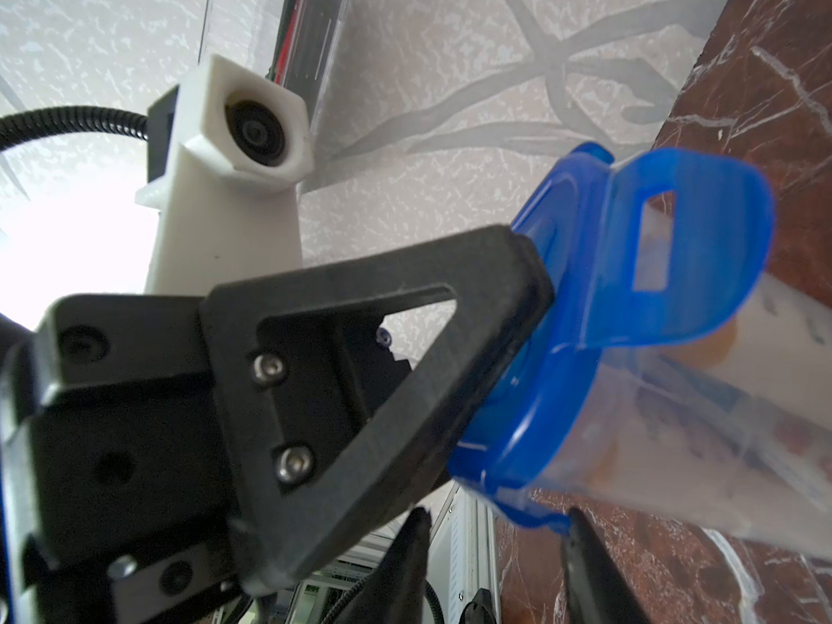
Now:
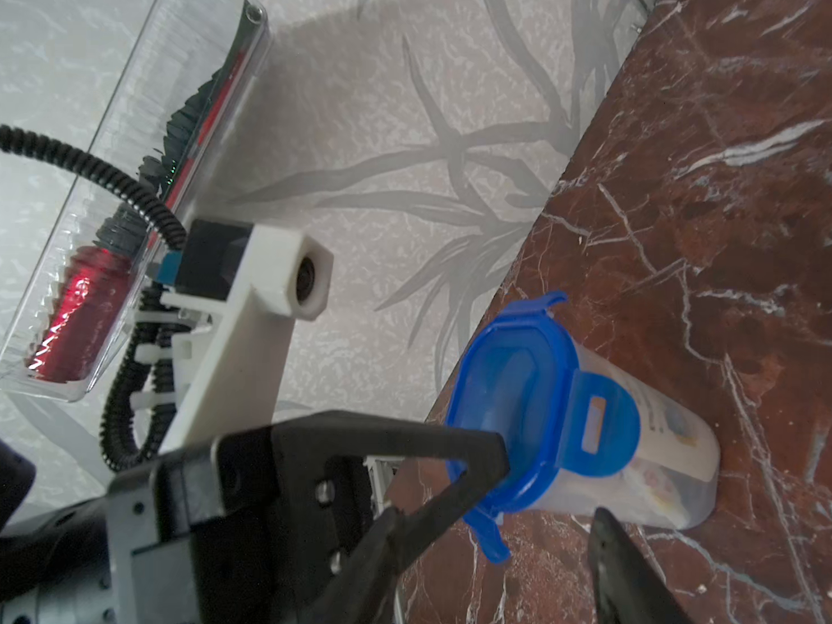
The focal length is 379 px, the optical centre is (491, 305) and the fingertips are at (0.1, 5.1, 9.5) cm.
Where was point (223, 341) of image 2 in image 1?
[166, 214]
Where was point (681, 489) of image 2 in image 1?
out of view
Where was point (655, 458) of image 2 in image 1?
[825, 412]
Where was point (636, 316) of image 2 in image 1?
[810, 219]
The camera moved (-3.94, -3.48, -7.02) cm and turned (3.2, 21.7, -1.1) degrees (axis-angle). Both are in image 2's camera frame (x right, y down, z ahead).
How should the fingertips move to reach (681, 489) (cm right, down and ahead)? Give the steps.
Same point in image 1: out of view, so can't triangulate
Depth ≈ 20.0 cm
Right of the camera ≈ 10.1 cm
Down from the camera ≈ 9.0 cm
Offset = (right, down, depth) - fingertips = (10.1, 9.0, 20.0) - (0.1, 5.1, 9.5) = (10.0, 3.9, 10.5) cm
Between the fingers? no
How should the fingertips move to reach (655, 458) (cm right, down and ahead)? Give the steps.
Same point in image 1: (825, 412)
Lens distortion: small, but non-square pixels can throw off triangulation
Depth ≈ 18.6 cm
Right of the camera ≈ 8.1 cm
Down from the camera ≈ 7.0 cm
Offset = (right, down, depth) - fingertips = (8.1, 7.0, 18.6) - (0.1, 5.1, 9.5) = (8.0, 1.9, 9.1) cm
Between the fingers? no
